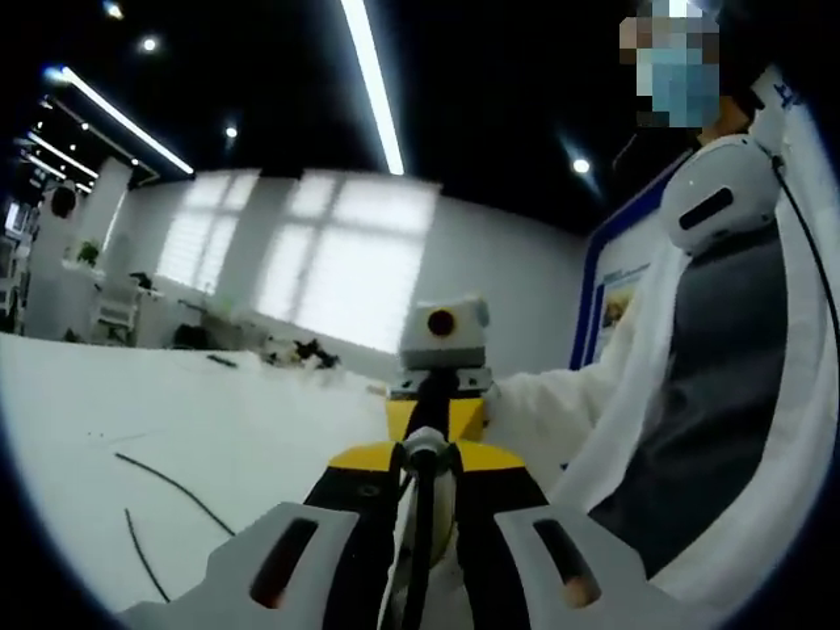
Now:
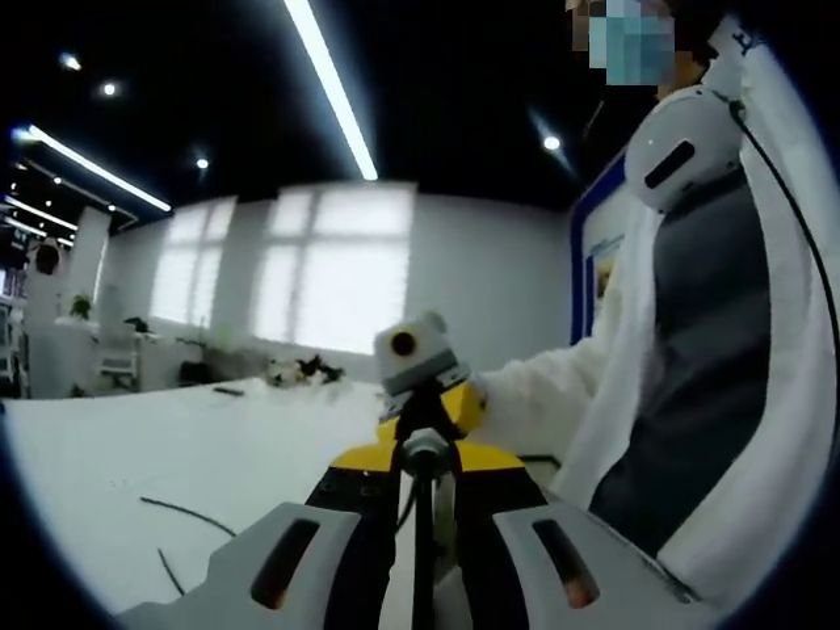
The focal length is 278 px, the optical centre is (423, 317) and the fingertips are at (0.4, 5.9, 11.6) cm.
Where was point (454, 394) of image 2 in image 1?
[461, 404]
